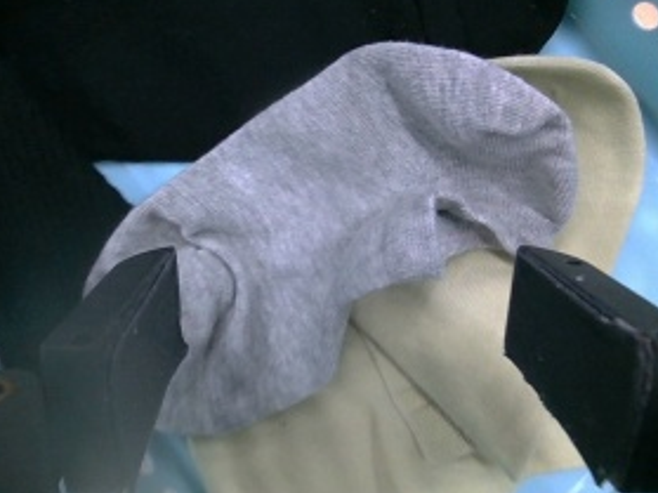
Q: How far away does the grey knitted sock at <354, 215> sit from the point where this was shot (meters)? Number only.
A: 0.153
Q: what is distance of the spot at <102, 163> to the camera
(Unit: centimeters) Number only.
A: 16.3
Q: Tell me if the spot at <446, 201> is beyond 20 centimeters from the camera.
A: No.
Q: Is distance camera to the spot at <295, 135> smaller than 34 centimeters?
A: Yes.
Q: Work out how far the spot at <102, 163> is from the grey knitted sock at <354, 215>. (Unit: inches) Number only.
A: 3.3
